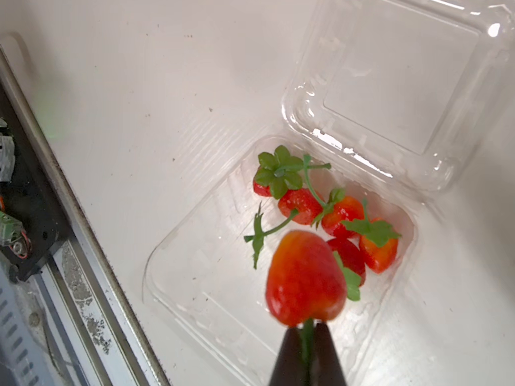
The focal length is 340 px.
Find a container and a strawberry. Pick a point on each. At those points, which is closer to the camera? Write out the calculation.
Container: pixel (418, 32), depth ≈ 18.9 cm
Strawberry: pixel (305, 278), depth ≈ 9.1 cm
Comparison: 9.1 < 18.9
Closer to the camera: strawberry
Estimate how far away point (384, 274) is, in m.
0.188
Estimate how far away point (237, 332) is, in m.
0.216
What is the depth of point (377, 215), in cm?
19.1
